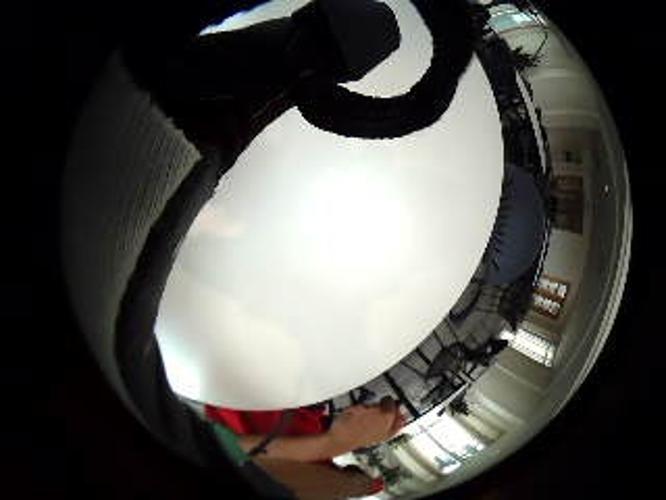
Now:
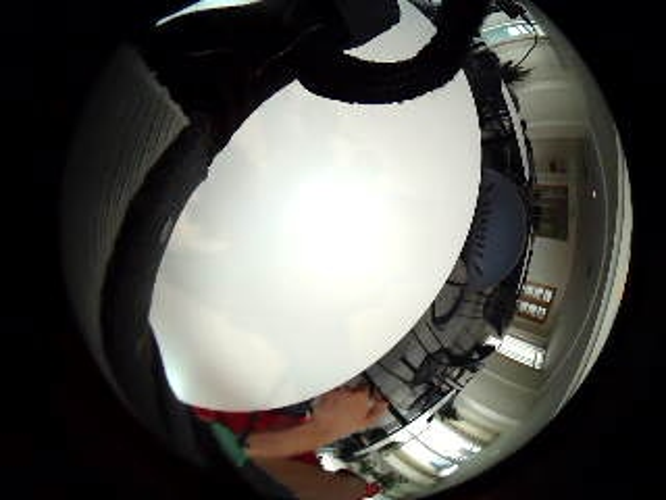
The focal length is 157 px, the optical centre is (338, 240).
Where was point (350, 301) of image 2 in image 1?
[372, 309]
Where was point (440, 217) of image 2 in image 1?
[461, 222]
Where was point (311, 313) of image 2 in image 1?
[335, 322]
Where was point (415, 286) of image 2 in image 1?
[434, 292]
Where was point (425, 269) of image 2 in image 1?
[445, 275]
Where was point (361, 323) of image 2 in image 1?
[381, 329]
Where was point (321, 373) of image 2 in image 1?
[342, 374]
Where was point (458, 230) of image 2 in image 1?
[479, 233]
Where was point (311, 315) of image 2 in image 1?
[334, 324]
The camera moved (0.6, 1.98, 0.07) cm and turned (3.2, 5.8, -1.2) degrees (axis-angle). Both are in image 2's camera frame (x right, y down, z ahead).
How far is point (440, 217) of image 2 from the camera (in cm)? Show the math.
Same point in image 1: (461, 222)
Lens distortion: too large to triangulate
Depth by eye ≈ 17.8 cm
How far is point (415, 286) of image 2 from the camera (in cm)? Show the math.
Same point in image 1: (434, 292)
Lens distortion: too large to triangulate
Depth by eye ≈ 17.6 cm
